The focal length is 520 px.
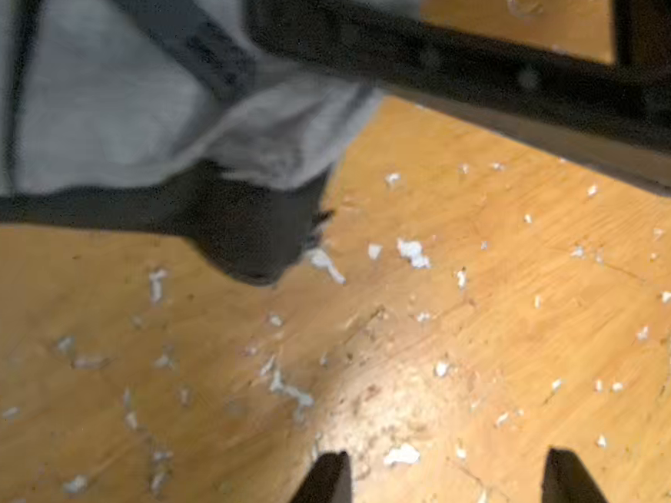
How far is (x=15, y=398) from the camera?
113mm

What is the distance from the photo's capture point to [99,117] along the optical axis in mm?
92

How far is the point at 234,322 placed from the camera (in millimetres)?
126

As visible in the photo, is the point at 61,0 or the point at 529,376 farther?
the point at 529,376

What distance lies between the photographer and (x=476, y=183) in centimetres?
14.8

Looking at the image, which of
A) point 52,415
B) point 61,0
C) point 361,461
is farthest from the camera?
point 361,461

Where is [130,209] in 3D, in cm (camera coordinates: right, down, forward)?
(-4.0, -0.9, 11.1)

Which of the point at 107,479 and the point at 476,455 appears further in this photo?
the point at 476,455

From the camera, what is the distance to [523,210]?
0.509ft

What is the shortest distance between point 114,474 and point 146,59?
0.257 ft

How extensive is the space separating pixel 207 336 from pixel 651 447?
158 mm

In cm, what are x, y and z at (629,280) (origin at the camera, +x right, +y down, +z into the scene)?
(10.6, 1.0, 17.3)

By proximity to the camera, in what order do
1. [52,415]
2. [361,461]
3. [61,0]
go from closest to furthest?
[61,0], [52,415], [361,461]

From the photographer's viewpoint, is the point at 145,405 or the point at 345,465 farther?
the point at 145,405

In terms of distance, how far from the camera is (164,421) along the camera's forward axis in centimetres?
12.2

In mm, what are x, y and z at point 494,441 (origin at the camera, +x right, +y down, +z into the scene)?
(47, 51, 153)

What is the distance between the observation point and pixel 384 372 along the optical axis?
5.50 inches

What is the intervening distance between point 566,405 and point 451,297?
5.6 cm

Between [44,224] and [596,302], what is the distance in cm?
15.6

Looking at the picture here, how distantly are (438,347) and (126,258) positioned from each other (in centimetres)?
8.0

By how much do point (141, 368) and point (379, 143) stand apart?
2.87 inches

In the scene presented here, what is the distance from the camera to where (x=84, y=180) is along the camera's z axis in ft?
0.333

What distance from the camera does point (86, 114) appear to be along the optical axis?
92mm
